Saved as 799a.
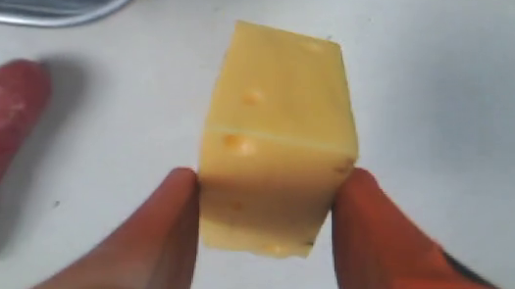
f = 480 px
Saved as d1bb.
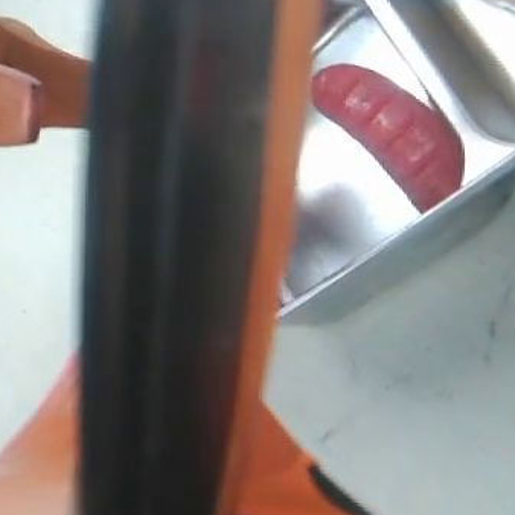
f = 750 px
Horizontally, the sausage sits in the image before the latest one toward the left.
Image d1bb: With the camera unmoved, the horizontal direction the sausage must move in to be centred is left.
